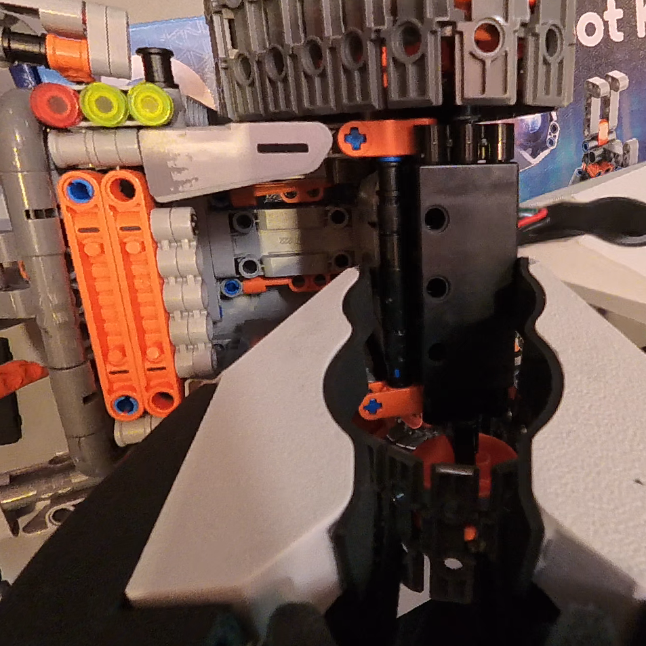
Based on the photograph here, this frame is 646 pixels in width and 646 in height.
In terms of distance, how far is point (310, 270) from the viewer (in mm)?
154

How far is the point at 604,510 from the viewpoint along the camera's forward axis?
0.211 feet

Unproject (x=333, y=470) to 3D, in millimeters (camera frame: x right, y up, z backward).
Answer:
(2, -21, -78)

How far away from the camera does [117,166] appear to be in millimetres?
125

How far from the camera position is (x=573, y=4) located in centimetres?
9.9

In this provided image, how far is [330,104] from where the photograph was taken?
112 millimetres

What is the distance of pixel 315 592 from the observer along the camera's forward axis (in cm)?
7.2

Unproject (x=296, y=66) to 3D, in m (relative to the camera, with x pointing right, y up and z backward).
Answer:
(-0.004, 0.053, -0.116)

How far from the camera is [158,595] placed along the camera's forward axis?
2.66 inches

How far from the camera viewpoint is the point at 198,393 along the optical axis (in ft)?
0.32

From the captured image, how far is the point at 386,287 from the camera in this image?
12.9 cm
